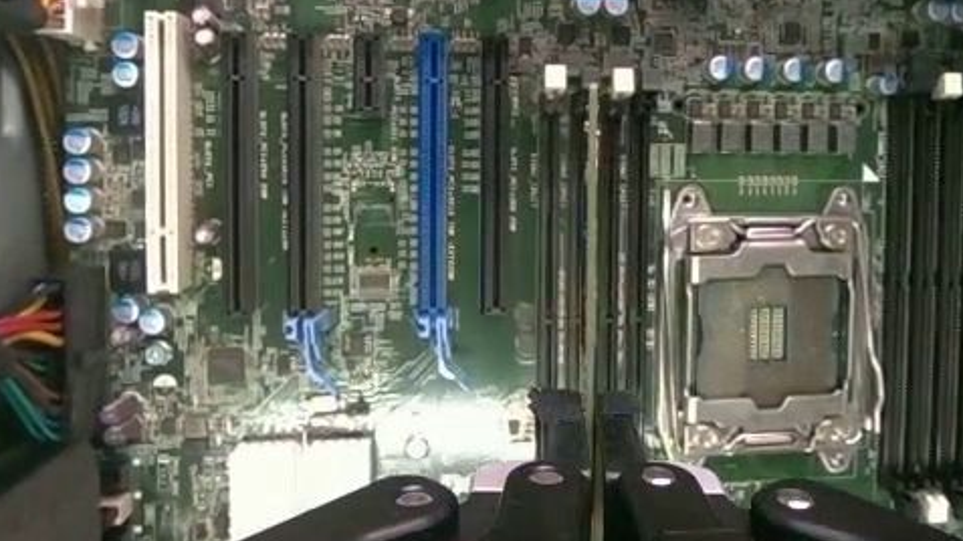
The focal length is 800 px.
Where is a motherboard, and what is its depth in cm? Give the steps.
Location: (410, 170)
Endpoints: (73, 243), (891, 229)
Span in the image = √((891 - 73)² + (243 - 229)²) = 818 px
Real span ≈ 27.5 cm
Depth = focal length · real span / span in the image = 800 · 27.5 / 818 = 26.9 cm
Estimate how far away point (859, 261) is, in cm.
27.9
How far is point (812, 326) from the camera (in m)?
0.280
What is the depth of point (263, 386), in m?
0.260
